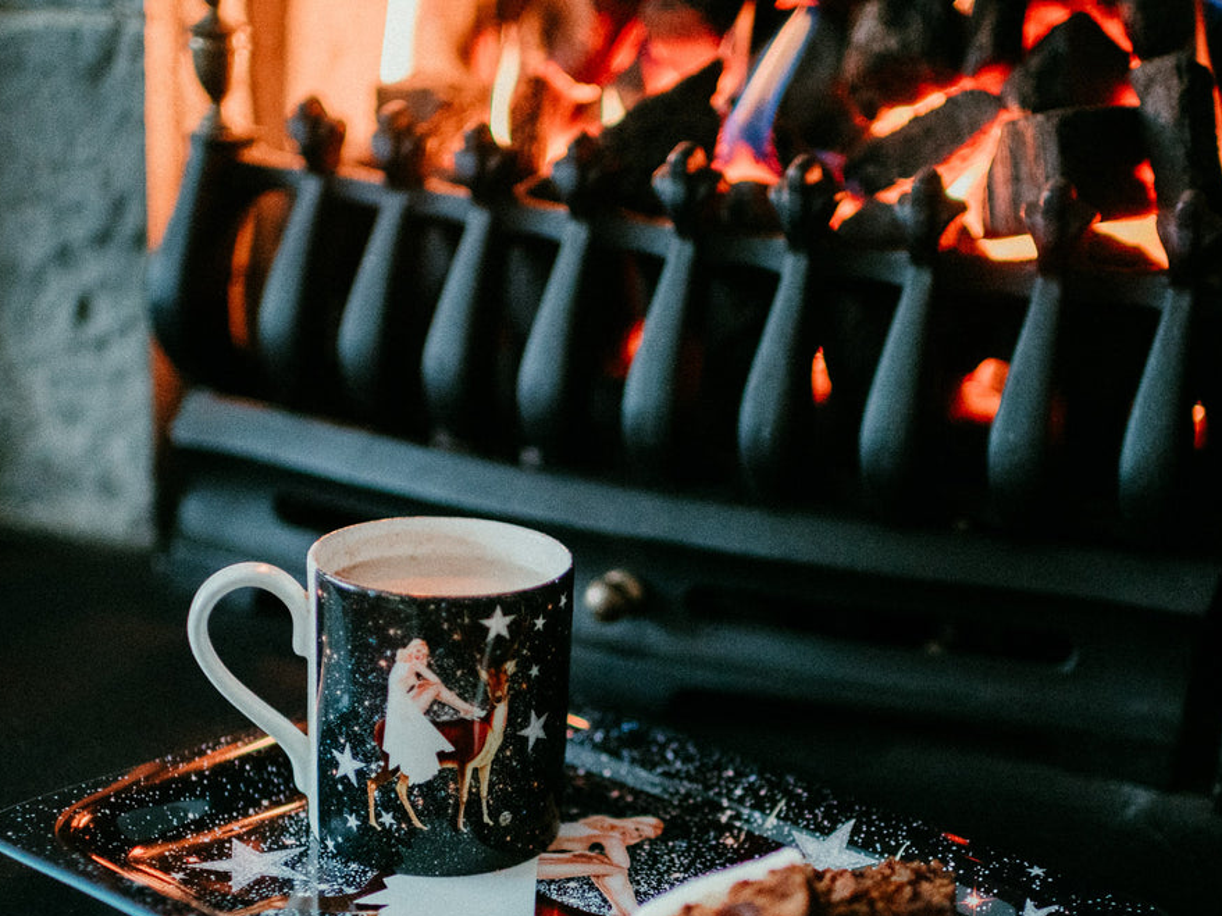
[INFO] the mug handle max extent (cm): 8
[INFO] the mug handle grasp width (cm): 3
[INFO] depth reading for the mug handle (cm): 80
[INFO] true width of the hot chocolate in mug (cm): 9
